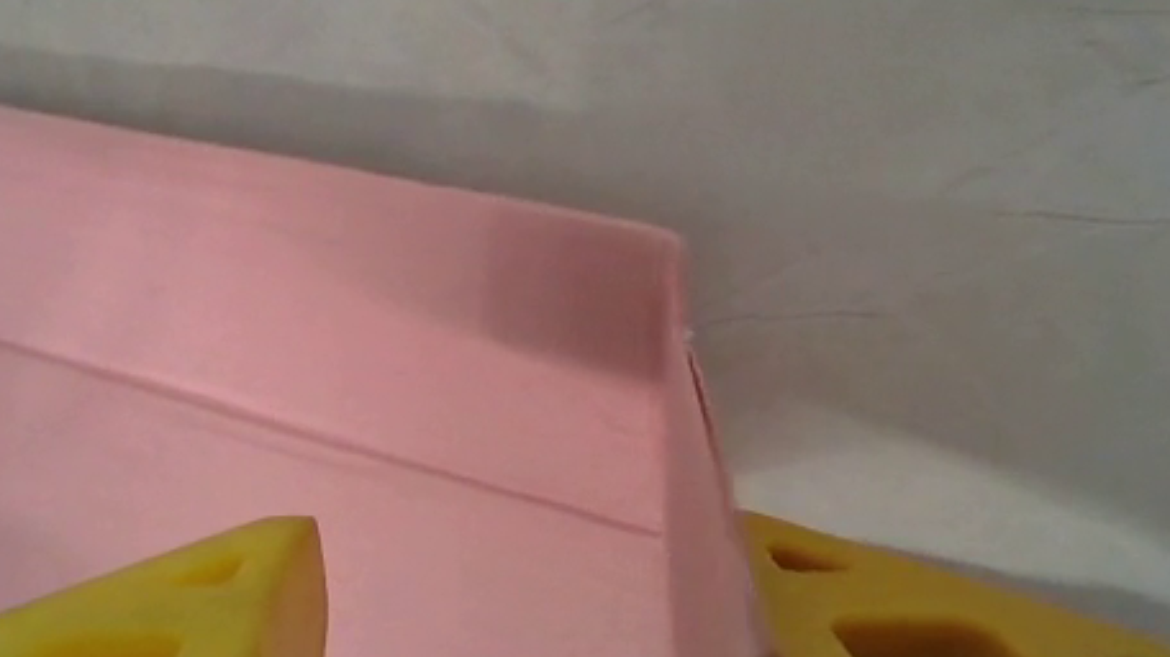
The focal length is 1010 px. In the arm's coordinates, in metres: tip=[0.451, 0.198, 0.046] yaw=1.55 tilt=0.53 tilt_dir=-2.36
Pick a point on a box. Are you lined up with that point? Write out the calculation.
Box: at (3, 355)
Where the gripper would land: (598, 461)
Offset right in the picture ~ -0.101 m
Offset up in the picture ~ 0.003 m
Picture right, in the arm's axes = (cos(yaw), sin(yaw)) = (cos(1.55), sin(1.55)) = (0.021, 1.000)
Picture up, in the arm's axes = (-sin(yaw), cos(yaw)) = (-1.000, 0.021)
Move = offset right * picture right + offset up * picture up = -0.101 * (0.021, 1.000) + 0.003 * (-1.000, 0.021) = (-0.005, -0.101) m
New position = tip + move = (0.451, 0.198) + (-0.005, -0.101) = (0.446, 0.097) m
Distance to move = sqrt((-0.005)**2 + (-0.101)**2) = 0.101 m
Lined up (within 0.02 m)? 0.101 >= 0.02, so no
